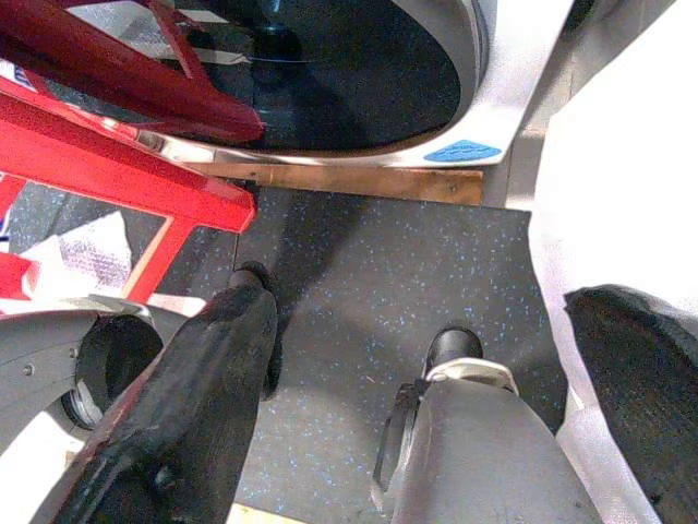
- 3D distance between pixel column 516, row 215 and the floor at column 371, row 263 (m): 0.211
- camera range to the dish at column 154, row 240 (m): not found
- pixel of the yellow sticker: not in view
